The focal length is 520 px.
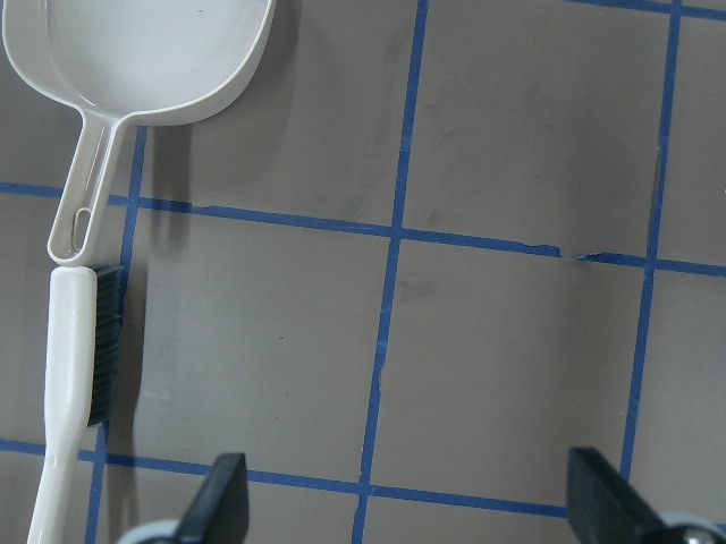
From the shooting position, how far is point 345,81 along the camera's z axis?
1.601 feet

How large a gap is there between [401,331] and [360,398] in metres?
0.072

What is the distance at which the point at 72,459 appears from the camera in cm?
42.6

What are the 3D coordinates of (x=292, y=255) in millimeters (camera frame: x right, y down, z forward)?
(-72, -12, 486)

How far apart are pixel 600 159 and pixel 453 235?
6.09 inches

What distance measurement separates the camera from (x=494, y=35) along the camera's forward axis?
48.8 centimetres

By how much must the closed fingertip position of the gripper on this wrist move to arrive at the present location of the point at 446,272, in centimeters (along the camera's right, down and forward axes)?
(6.0, -5.6, 32.7)

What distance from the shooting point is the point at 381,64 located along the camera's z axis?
488 millimetres

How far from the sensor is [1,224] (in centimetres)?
48.8

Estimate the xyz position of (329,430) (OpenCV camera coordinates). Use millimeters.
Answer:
(-37, 150, 485)

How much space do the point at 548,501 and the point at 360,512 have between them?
0.175 m

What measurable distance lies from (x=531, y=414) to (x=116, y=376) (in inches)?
15.18

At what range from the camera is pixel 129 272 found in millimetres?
486

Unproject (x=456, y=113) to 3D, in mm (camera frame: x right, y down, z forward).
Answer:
(81, -144, 487)

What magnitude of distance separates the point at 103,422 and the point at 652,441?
50.9cm

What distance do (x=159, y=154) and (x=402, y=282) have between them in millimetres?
256

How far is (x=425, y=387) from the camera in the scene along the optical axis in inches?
19.10

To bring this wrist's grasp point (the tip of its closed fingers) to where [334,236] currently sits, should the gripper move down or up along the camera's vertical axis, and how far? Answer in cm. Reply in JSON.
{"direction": "up", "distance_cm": 9.0}

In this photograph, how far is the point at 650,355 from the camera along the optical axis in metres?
0.486

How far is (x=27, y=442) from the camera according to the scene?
0.484m

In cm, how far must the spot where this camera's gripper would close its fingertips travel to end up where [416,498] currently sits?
36.0

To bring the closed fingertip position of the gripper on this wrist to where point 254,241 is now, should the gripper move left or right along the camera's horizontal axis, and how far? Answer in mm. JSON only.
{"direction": "left", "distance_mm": 118}
